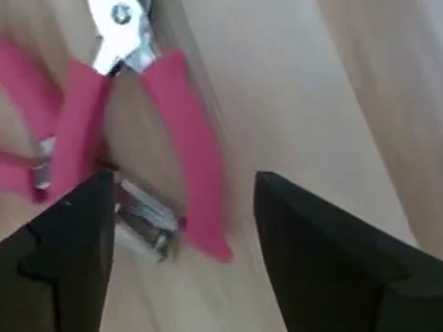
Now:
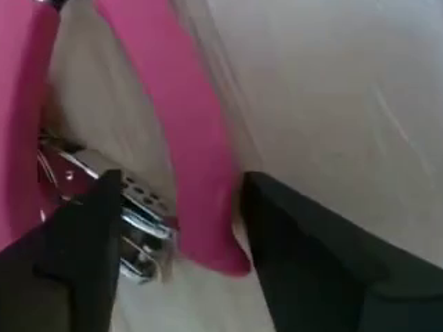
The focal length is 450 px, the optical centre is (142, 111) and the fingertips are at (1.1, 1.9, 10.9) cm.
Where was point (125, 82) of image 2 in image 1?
[151, 125]
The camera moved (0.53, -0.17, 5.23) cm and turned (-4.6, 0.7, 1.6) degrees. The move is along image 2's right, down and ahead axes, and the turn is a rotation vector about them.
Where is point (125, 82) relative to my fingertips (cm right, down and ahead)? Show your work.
Match in image 1: (151, 125)
Lens distortion: small
With the camera's turn undone = (151, 125) rotated by (4.6, -0.7, -1.6) degrees = (145, 89)
Disparity in x = 145 - 125 = 20 px
Pixels from centre = 145 - 142 = 3 px
Depth = (focal length × move right - pixels from centre × move ahead) / disparity = (450 × 0.53 - 3 × 5.23) / 20 = (238.5 - 15.69) / 20 = 222.81 / 20 = 11.1 cm
Right of the camera = (x - centre x) × depth / focal length = (125 - 142) × 11.1 / 450 = -0.4 cm
Down from the camera = (y - centre y) × depth / focal length = (82 - 111) × 11.1 / 450 = -0.7 cm
Offset = (right, down, depth) - fingertips = (-0.4, -0.7, 11.1) - (1.1, 1.9, 10.9) = (-1.5, -2.6, 0.2) cm
Between the fingers? no
